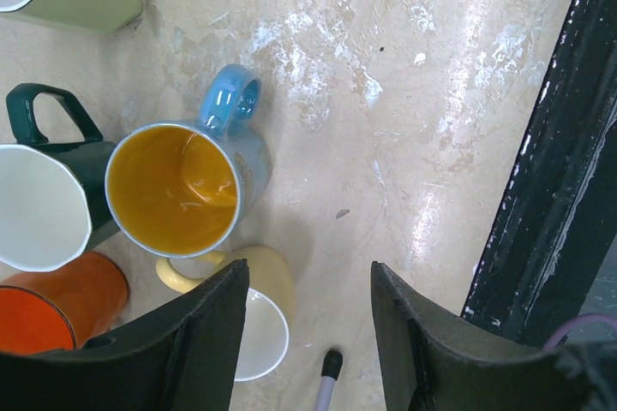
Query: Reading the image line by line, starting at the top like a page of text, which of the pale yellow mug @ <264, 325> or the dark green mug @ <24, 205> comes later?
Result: the pale yellow mug
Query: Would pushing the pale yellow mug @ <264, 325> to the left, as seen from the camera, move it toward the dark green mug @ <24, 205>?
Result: yes
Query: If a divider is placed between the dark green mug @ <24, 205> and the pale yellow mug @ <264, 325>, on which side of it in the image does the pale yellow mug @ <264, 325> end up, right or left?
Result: right
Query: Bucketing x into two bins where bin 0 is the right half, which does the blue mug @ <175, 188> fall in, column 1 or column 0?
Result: column 1
